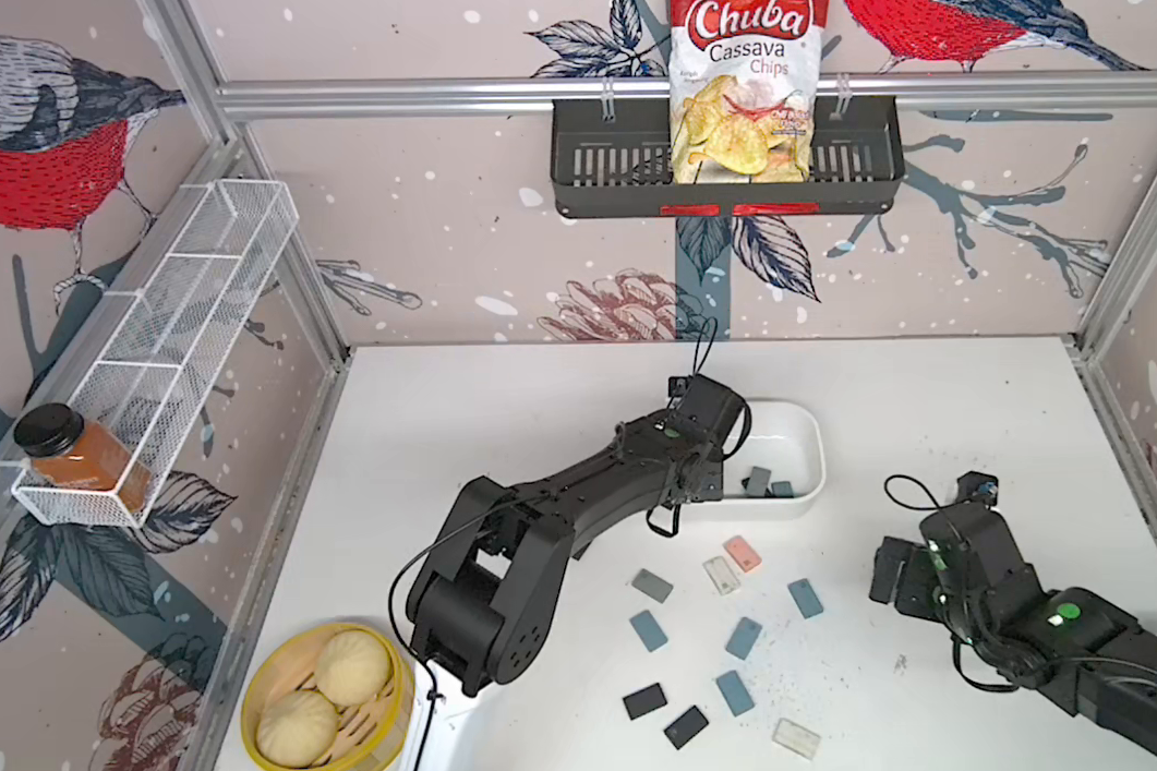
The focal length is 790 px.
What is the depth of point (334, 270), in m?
1.18
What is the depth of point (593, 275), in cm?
119.4
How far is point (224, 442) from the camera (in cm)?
100.2
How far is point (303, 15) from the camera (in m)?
0.90
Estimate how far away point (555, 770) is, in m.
0.84
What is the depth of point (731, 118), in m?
0.87
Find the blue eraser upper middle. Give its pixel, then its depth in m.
(803, 592), 0.958 m
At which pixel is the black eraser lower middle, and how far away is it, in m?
(653, 697), 0.878 m
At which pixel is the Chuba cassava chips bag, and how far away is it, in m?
(746, 23), 0.866 m
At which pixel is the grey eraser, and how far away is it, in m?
(647, 582), 0.962 m
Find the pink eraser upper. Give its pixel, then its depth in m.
(747, 559), 0.982 m
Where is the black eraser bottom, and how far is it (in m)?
(689, 724), 0.855 m
